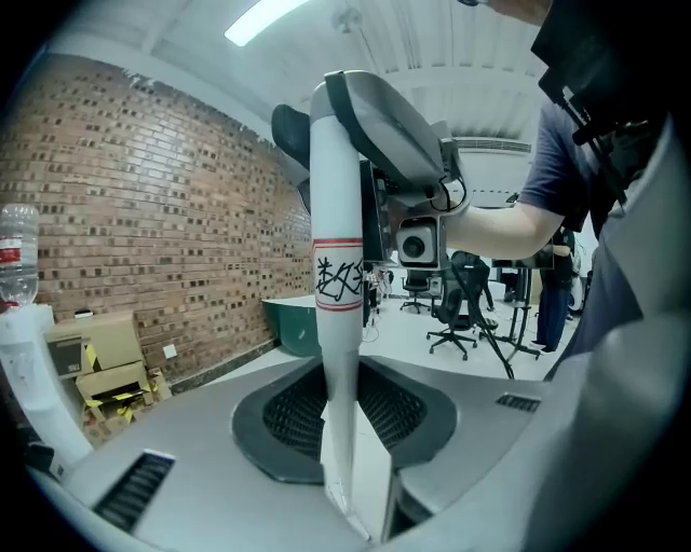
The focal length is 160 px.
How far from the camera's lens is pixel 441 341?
164.3cm

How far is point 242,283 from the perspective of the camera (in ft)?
4.66

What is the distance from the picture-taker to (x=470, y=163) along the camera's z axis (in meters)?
2.08

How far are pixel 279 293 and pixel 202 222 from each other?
111.6 cm

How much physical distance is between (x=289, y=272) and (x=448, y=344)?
2233 mm

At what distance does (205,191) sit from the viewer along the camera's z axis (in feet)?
3.39

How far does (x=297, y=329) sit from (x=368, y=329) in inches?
50.60

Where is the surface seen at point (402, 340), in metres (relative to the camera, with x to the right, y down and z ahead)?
(0.826, 0.950, 1.962)

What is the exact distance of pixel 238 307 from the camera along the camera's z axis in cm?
136.7

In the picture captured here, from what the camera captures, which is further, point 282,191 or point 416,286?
point 416,286

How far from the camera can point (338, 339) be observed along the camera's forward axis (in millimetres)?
82

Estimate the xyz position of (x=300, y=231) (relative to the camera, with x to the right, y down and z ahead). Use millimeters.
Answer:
(-535, -514, 2201)

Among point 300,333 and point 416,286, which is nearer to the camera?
point 300,333

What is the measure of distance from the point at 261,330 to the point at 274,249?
917mm

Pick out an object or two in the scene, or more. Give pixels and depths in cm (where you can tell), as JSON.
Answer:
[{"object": "brick wall", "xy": [140, 205]}, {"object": "white handle", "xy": [337, 323], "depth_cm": 8.0}]

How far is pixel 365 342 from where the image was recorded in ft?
6.39

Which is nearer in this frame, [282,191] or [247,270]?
[247,270]

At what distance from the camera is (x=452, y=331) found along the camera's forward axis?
66.43 inches
